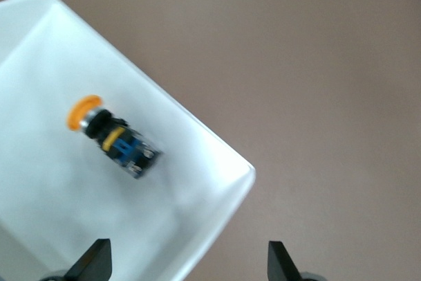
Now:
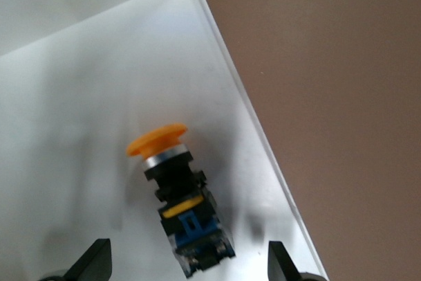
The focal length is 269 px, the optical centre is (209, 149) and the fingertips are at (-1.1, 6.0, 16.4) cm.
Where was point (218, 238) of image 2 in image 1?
[142, 147]
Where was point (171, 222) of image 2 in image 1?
[111, 151]
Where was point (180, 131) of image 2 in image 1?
[95, 99]
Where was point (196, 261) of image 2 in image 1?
[139, 167]
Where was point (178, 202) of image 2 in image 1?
[107, 137]
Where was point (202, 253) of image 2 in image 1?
[138, 160]
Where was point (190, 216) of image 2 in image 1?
[120, 142]
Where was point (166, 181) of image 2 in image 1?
[97, 130]
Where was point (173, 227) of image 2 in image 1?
[113, 153]
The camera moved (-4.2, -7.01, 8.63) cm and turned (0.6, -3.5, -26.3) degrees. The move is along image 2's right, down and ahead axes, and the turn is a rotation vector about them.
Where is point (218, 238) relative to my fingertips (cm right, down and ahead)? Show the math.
Same point in image 1: (142, 147)
Lens distortion: small
Without the rotation = (142, 147) rotated by (-0.6, 3.5, 26.3) degrees = (166, 124)
Disparity in y = 124 - 238 = -114 px
Pixels from centre = 124 - 149 = -25 px
Depth = (focal length · move down - pixels from centre · move ahead) / disparity = (269 · (-7.01) - (-25) · 8.63) / (-114) = (-1885.69 - (-215.75)) / (-114) = -1669.94 / (-114) = 14.6 cm
Right of the camera = (x - centre x) · depth / focal length = (218 - 209) · 14.6 / 269 = 0.5 cm
Down from the camera = (y - centre y) · depth / focal length = (238 - 149) · 14.6 / 269 = 4.8 cm
From the fingertips = (right, down, depth) - fingertips = (0.5, 4.8, 14.6) - (-1.1, 6.0, 16.4) = (1.6, -1.2, -1.8) cm
Between the fingers? maybe
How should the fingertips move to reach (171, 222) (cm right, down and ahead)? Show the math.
Same point in image 1: (111, 151)
Lens distortion: small
Without the rotation = (111, 151) rotated by (-0.6, 3.5, 26.3) degrees = (137, 115)
Disparity in y = 115 - 222 = -107 px
Pixels from centre = 115 - 149 = -34 px
Depth = (focal length · move down - pixels from centre · move ahead) / disparity = (269 · (-7.01) - (-34) · 8.63) / (-107) = (-1885.69 - (-293.42)) / (-107) = -1592.27 / (-107) = 14.9 cm
Right of the camera = (x - centre x) · depth / focal length = (171 - 209) · 14.9 / 269 = -2.1 cm
Down from the camera = (y - centre y) · depth / focal length = (222 - 149) · 14.9 / 269 = 4.0 cm
From the fingertips = (right, down, depth) - fingertips = (-2.1, 4.0, 14.9) - (-1.1, 6.0, 16.4) = (-1.0, -2.0, -1.5) cm
Between the fingers? no
